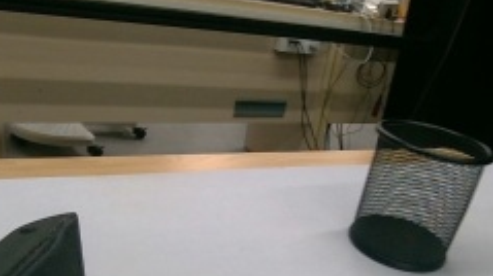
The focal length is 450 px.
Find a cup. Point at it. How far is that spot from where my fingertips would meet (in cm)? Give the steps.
Where the fingertips would meet: pixel (280, 233), depth: about 11.4 cm
Cup: pixel (428, 165), depth: about 31.5 cm
Forward = object depth - fingertip depth = 31.5 - 11.4 = 20.1 cm
Right of the fingertips: about 12.1 cm
Down from the fingertips: about -3.5 cm
Distance = sqrt(forward^2 + right^2 + down^2) = sqrt(20.1^2 + 12.1^2 + (-3.5)^2) = 23.7 cm
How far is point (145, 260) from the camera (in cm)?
31.6
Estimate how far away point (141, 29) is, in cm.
135.4
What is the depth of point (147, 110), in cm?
150.8
